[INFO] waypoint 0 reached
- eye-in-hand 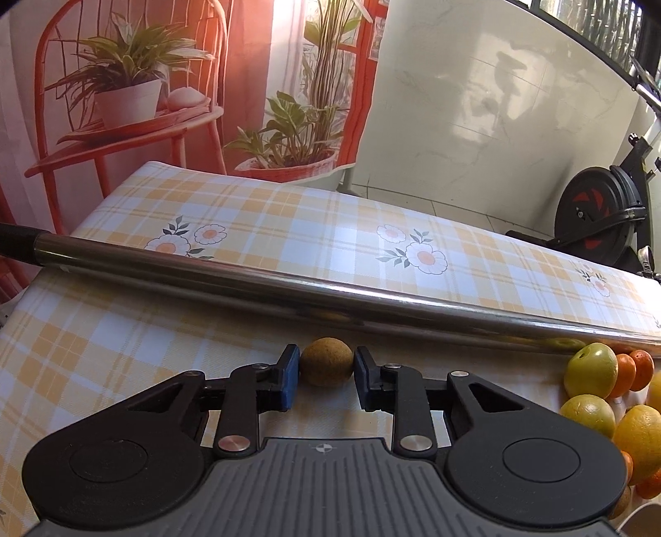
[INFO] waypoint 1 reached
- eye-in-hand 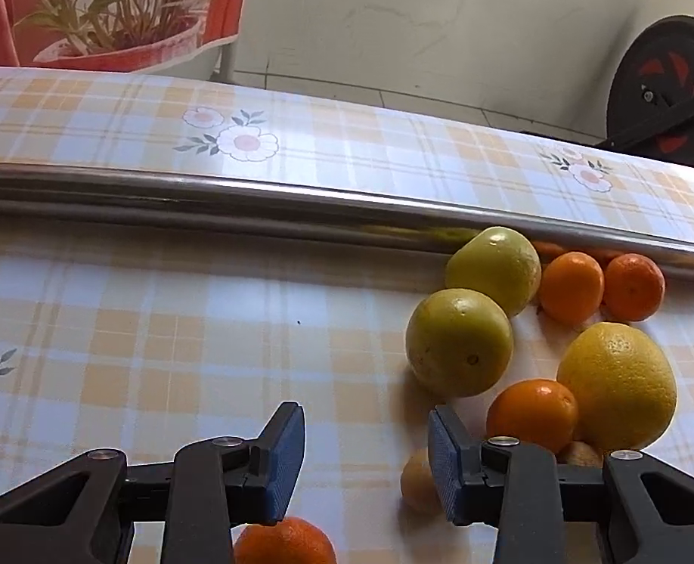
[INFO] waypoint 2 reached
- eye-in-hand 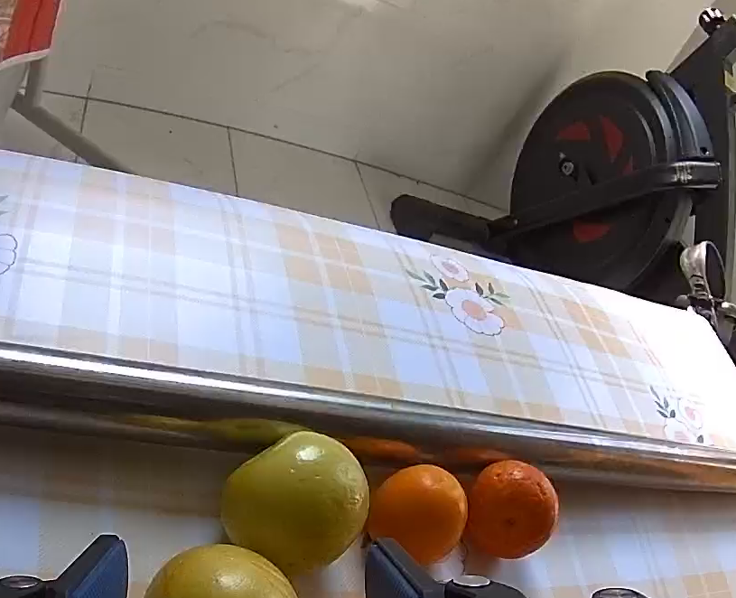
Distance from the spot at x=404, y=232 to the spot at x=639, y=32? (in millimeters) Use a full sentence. The segment joining the spot at x=639, y=32 and the spot at x=404, y=232 has a length of 741mm.
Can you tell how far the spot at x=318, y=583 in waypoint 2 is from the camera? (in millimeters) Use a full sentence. The camera is separated from the spot at x=318, y=583 in waypoint 2 by 223mm.
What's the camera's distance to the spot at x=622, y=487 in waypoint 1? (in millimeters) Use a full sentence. The spot at x=622, y=487 in waypoint 1 is at a depth of 79mm.
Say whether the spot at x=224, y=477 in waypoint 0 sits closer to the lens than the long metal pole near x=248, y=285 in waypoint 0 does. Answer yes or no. Yes
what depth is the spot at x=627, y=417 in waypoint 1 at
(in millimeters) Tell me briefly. The spot at x=627, y=417 in waypoint 1 sits 216mm from the camera.
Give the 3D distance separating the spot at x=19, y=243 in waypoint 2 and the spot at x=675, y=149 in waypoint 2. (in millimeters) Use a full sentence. As the crow flies, the spot at x=19, y=243 in waypoint 2 to the spot at x=675, y=149 in waypoint 2 is 1095mm.
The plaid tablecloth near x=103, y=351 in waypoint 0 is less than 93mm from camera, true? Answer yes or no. No
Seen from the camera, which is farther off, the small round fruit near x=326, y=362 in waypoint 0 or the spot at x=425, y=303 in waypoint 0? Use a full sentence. Of the small round fruit near x=326, y=362 in waypoint 0 and the spot at x=425, y=303 in waypoint 0, the camera is farther from the spot at x=425, y=303 in waypoint 0.
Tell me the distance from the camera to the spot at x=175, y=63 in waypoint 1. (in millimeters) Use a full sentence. Seen from the camera, the spot at x=175, y=63 in waypoint 1 lies at a depth of 978mm.
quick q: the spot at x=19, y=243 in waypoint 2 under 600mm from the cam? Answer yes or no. Yes
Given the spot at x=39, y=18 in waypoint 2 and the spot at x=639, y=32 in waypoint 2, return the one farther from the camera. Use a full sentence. Of the spot at x=39, y=18 in waypoint 2 and the spot at x=639, y=32 in waypoint 2, the one with the larger depth is the spot at x=639, y=32 in waypoint 2.
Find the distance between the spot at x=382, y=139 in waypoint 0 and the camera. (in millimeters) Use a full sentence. The spot at x=382, y=139 in waypoint 0 has a depth from the camera of 1133mm.
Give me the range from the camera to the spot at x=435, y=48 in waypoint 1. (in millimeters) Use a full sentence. Along the camera's viewing axis, the spot at x=435, y=48 in waypoint 1 is 1367mm out.
